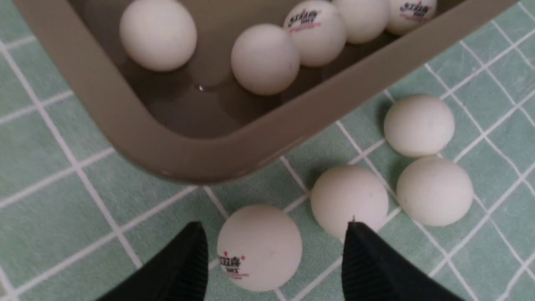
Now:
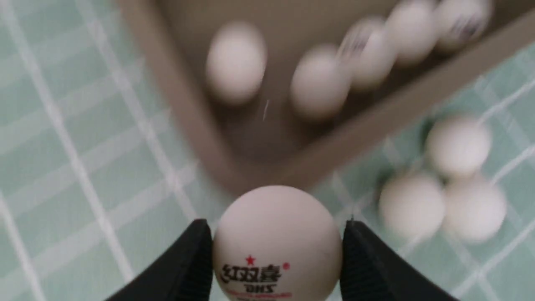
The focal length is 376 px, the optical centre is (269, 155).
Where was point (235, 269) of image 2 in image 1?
moved
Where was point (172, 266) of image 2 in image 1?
on the gripper
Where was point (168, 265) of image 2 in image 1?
on the gripper
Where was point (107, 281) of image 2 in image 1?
out of view
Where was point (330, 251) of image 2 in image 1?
moved
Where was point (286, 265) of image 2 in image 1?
moved
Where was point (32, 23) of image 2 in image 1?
out of view
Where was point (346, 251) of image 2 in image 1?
on the gripper
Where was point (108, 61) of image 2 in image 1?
out of view
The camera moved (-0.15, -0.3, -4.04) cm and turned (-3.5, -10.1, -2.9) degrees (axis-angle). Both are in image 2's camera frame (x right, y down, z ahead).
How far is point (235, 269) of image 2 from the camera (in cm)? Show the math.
Match in image 1: it moved, so can't triangulate
Estimated depth: about 10.3 cm
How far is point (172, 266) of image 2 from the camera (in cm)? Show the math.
Match in image 1: it moves with the camera, so can't triangulate
Estimated depth: about 8.8 cm
